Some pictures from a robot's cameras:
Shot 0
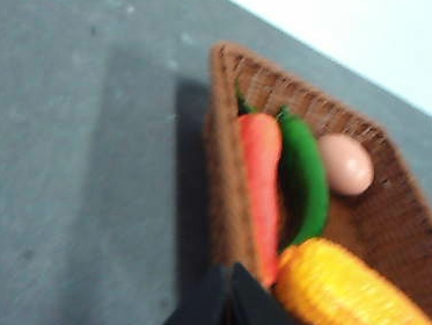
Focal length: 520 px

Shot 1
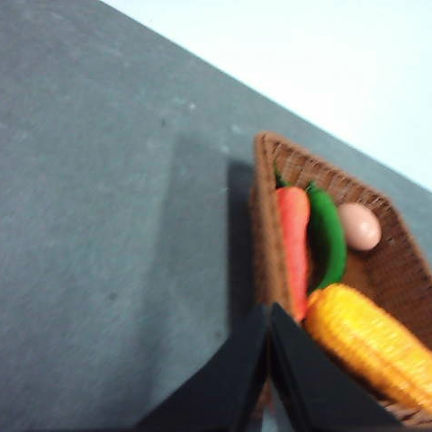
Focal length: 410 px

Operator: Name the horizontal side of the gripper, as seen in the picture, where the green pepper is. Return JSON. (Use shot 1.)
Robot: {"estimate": "right"}
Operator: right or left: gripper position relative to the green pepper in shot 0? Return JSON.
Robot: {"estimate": "left"}
